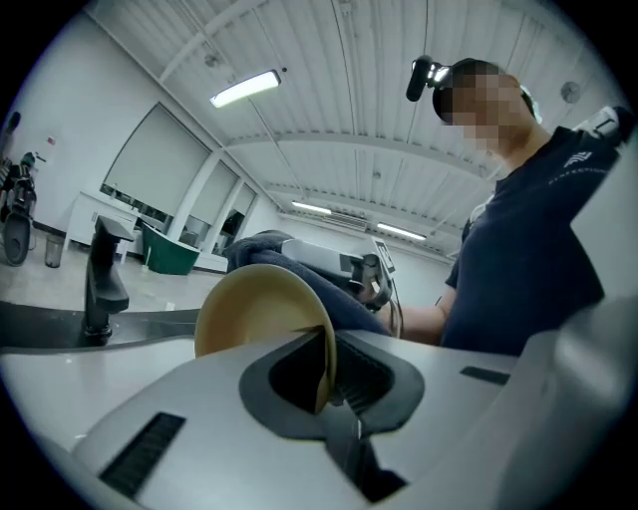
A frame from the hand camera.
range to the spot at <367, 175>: 2.5m
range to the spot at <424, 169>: 1.8m
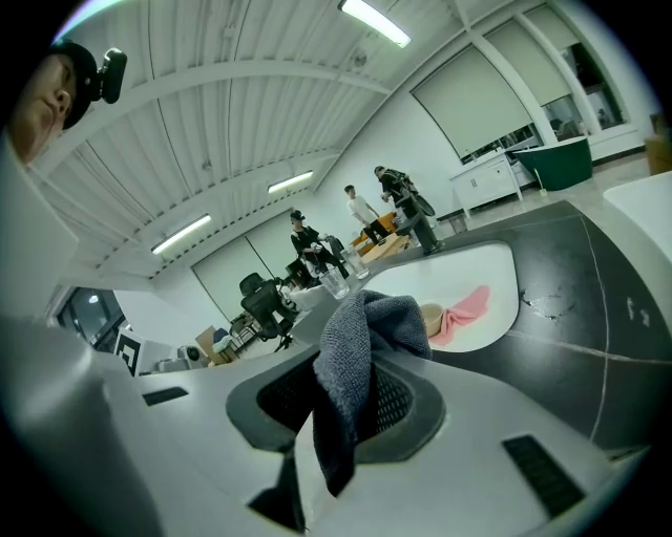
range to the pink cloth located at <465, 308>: 0.3m
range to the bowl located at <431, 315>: 0.4m
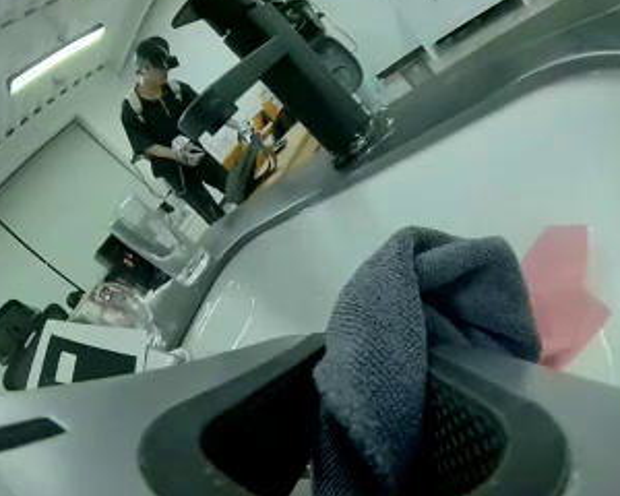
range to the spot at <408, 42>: 2.7m
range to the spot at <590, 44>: 0.1m
